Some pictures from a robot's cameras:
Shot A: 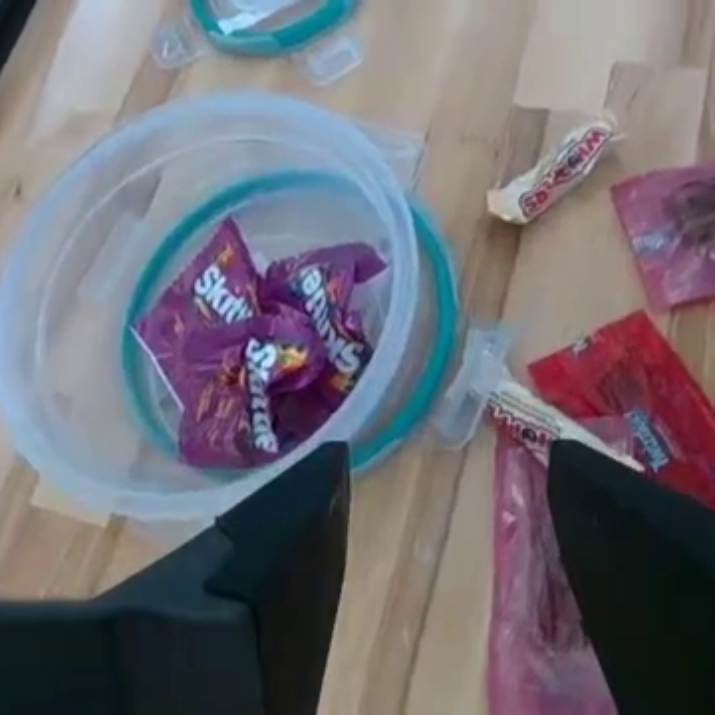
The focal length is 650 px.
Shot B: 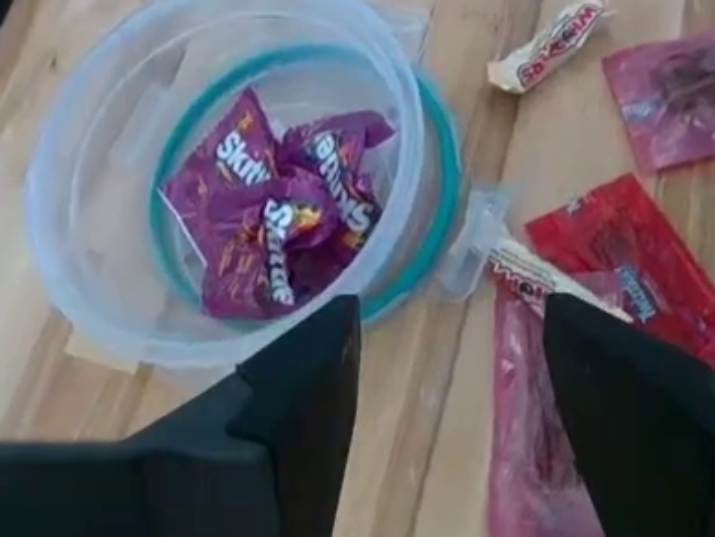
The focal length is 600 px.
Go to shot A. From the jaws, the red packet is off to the right as seen in the photo.
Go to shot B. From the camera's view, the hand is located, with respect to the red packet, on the left.
